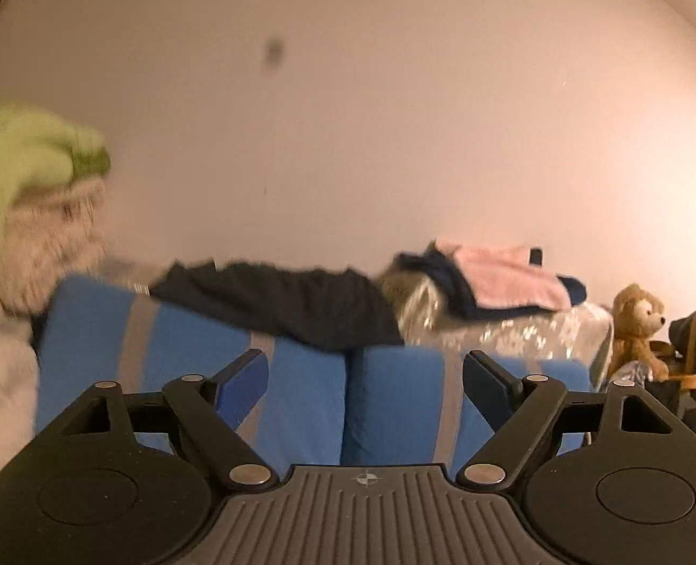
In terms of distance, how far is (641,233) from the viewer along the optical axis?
3.604 feet

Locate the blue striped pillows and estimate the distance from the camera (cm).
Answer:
(189, 348), 60.2 cm

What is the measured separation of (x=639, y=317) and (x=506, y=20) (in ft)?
3.279

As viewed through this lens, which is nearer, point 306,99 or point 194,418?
point 194,418

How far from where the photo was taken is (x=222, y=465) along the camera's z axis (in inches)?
2.52

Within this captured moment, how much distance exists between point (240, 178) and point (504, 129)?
0.715 meters

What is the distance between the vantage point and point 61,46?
0.767 metres

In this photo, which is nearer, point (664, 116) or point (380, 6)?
point (380, 6)

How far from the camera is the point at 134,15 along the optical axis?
788 mm

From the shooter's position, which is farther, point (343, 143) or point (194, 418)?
point (343, 143)

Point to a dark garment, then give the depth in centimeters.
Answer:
(284,299), 73.3 centimeters

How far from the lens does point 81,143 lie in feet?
2.000

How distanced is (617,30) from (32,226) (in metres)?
1.803

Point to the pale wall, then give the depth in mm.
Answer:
(397,97), 929 mm

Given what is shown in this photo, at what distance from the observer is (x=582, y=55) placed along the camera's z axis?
0.981 metres

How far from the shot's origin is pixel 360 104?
36.18 inches

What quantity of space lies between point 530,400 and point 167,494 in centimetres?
7.9

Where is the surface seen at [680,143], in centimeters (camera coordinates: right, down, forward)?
(130.9, -54.0, 108.7)

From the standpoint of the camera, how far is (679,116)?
1.073 meters

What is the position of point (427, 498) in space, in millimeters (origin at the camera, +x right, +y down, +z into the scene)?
(12, 35, 56)
